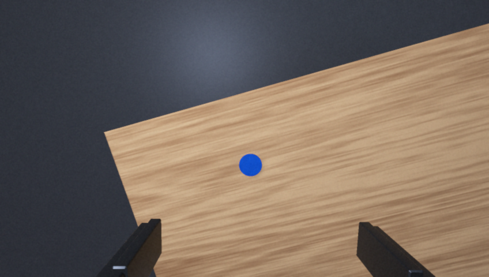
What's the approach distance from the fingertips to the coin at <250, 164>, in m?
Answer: 0.162 meters.
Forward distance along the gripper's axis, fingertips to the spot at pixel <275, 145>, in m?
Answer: 0.162 meters.
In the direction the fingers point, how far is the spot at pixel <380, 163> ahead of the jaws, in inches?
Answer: 6.2 inches.
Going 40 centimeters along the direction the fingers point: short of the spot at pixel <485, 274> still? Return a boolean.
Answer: False
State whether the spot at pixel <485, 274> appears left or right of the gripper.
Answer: Right.
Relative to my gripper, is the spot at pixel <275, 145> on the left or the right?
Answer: Right.
